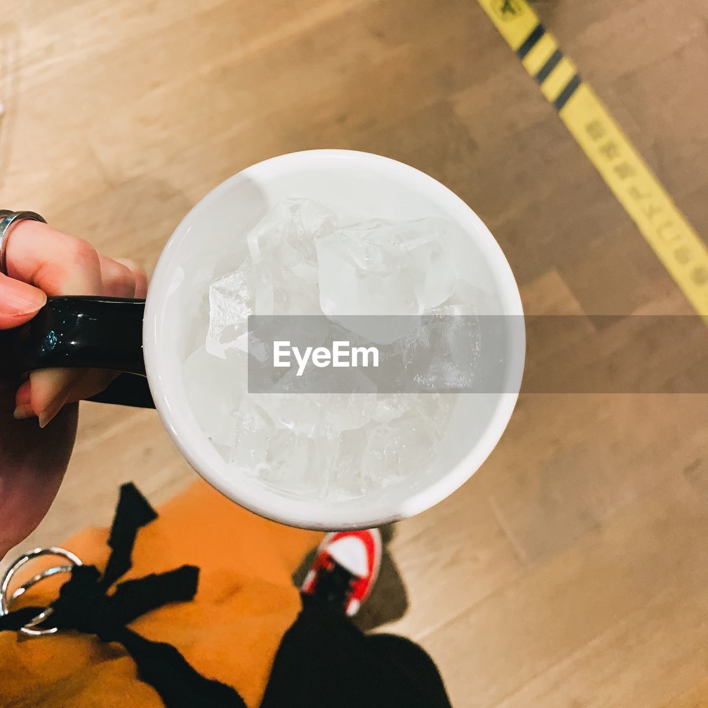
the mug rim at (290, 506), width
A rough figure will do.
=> 8 cm
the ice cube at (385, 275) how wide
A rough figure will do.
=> 3 cm
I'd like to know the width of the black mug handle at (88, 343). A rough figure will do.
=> 3 cm
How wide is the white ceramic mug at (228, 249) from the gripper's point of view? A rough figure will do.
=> 9 cm
